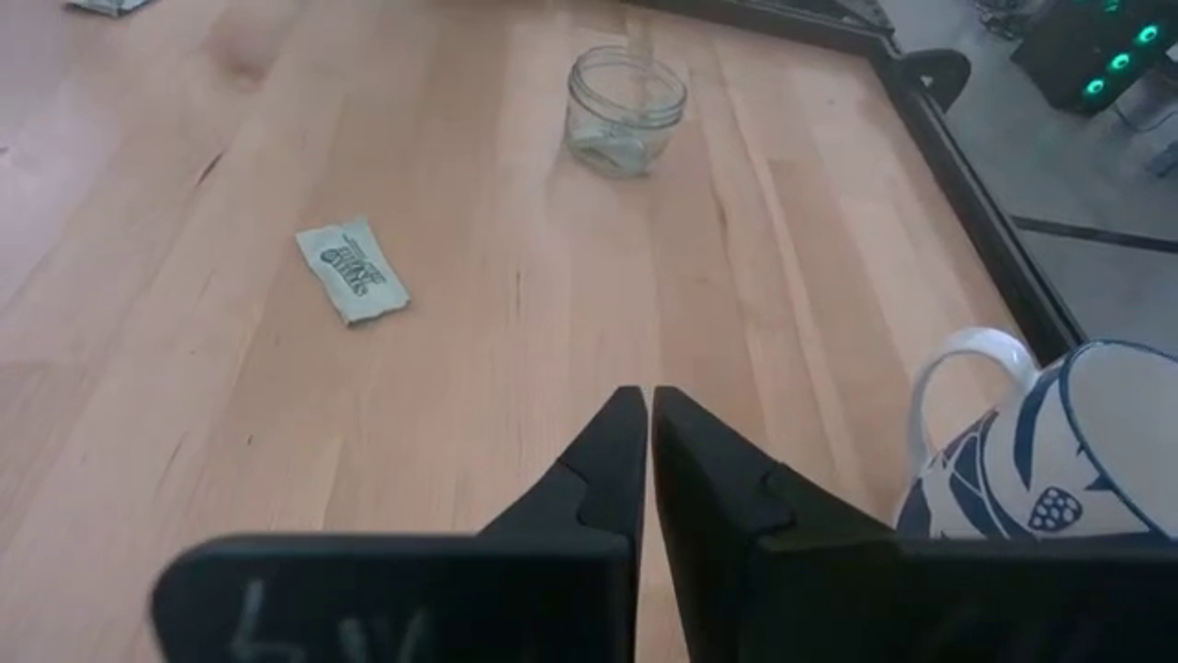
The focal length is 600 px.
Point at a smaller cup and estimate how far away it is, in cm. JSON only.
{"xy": [628, 93], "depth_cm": 35.7}
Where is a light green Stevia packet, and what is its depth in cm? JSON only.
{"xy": [341, 251], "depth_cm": 29.3}
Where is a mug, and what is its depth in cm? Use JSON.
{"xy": [1057, 470], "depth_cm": 18.4}
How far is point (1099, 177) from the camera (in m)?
2.537
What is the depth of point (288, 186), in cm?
31.2
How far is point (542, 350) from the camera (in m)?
0.286
